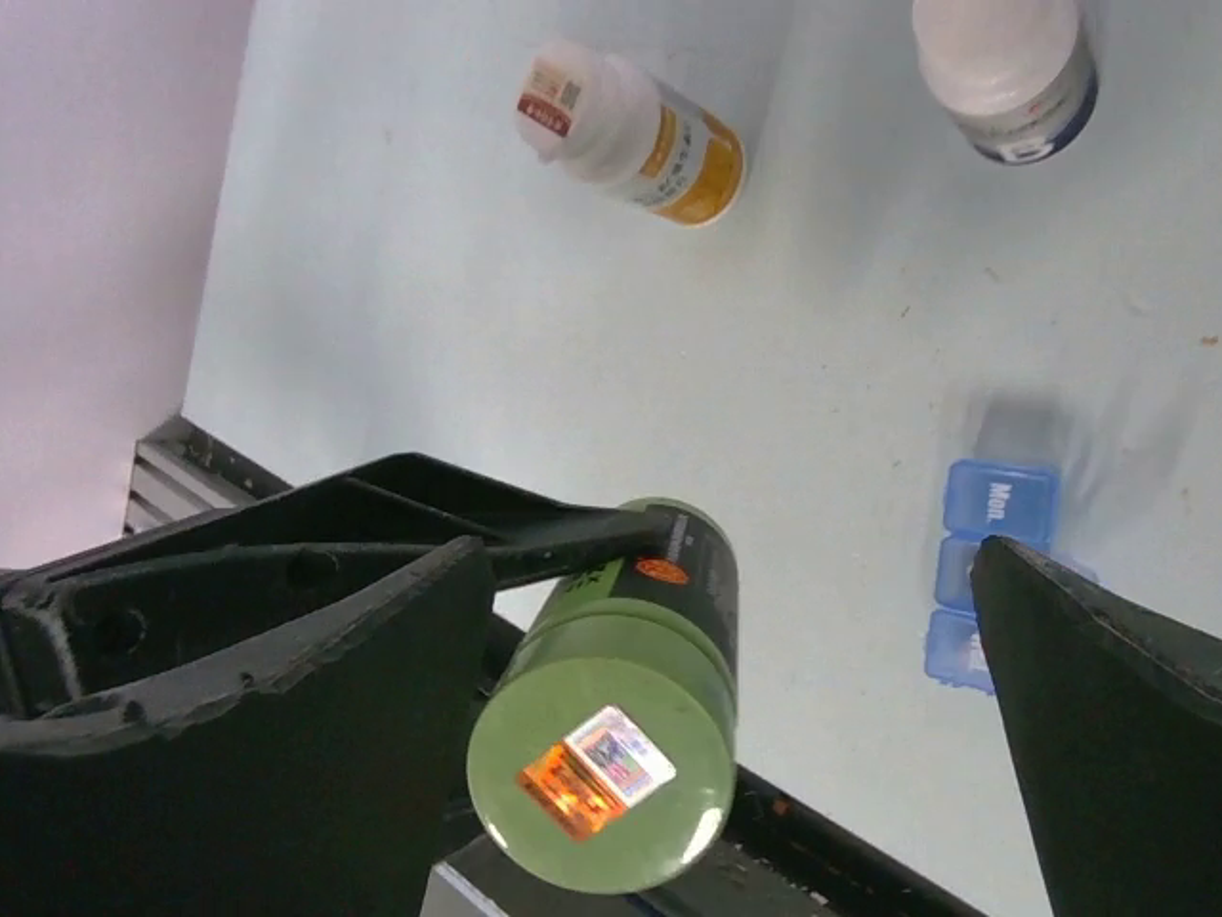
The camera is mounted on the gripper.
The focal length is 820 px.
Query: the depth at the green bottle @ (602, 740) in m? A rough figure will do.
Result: 0.15
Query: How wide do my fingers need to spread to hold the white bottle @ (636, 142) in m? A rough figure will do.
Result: 0.05
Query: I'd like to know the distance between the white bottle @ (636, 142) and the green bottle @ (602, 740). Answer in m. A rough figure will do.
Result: 0.24
